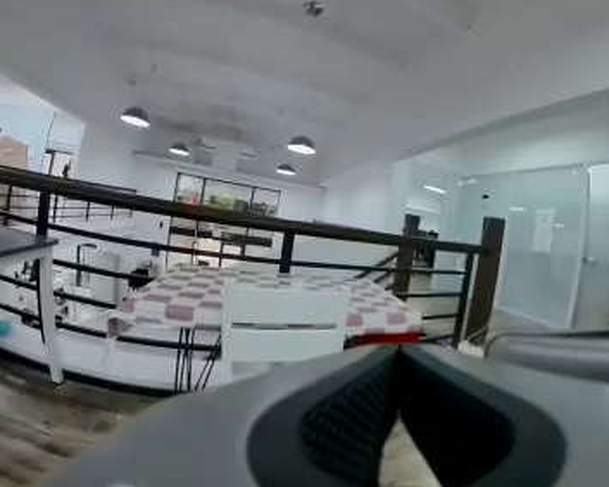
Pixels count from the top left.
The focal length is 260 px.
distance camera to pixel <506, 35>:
148.3 centimeters
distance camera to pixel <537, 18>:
111.7 centimeters
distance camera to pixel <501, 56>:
158.2 centimeters
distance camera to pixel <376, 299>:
110.1 centimeters
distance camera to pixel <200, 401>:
6.5 centimeters
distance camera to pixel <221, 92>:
493.2 centimeters
